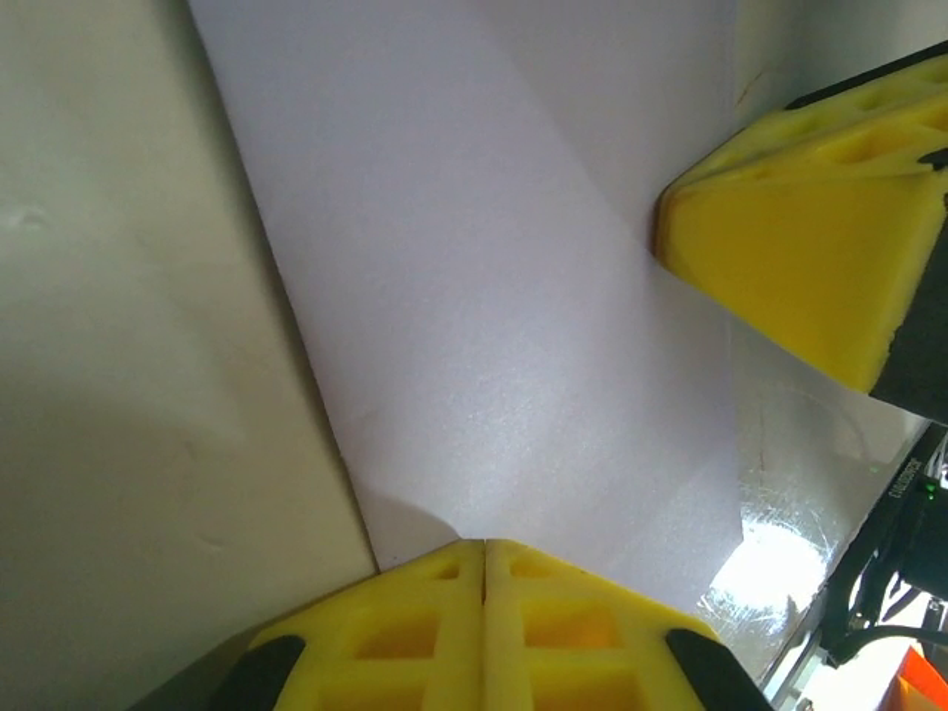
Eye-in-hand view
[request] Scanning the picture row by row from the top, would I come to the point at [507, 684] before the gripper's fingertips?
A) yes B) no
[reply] B) no
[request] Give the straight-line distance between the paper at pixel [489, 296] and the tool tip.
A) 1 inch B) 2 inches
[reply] B) 2 inches
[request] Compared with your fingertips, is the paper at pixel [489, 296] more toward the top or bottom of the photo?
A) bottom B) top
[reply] B) top
